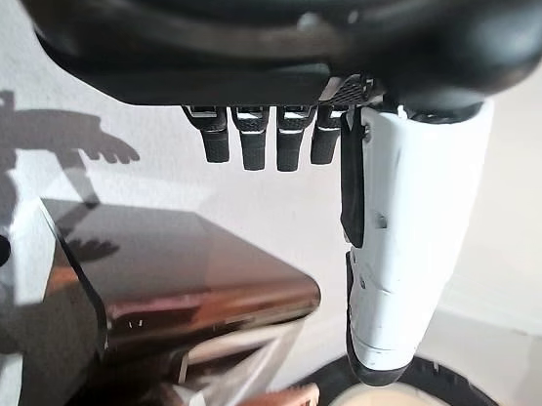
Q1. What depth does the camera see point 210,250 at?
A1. 417mm

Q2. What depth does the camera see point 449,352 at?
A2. 1151mm

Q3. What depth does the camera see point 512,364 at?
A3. 1088mm

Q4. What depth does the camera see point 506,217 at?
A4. 1309mm

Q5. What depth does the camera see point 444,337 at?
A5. 1272mm

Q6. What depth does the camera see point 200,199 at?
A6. 629mm

